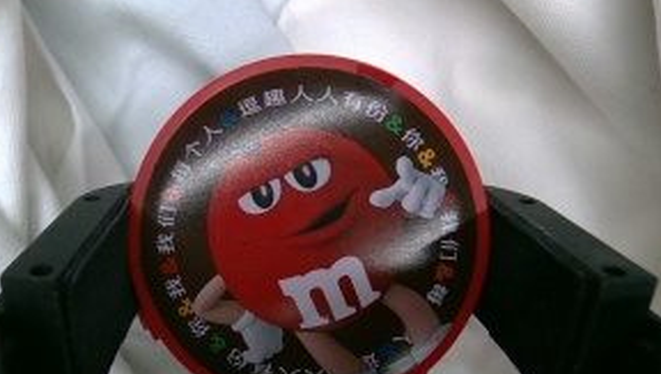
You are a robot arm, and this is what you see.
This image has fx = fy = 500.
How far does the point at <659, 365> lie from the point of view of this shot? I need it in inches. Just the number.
2.8
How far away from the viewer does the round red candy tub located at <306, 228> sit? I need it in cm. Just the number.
8.9
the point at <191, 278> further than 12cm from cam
Nope
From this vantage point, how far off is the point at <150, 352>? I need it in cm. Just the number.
10.9
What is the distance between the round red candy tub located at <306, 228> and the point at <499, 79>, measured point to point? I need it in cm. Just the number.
10.7
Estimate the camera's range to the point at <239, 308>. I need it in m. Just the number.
0.087
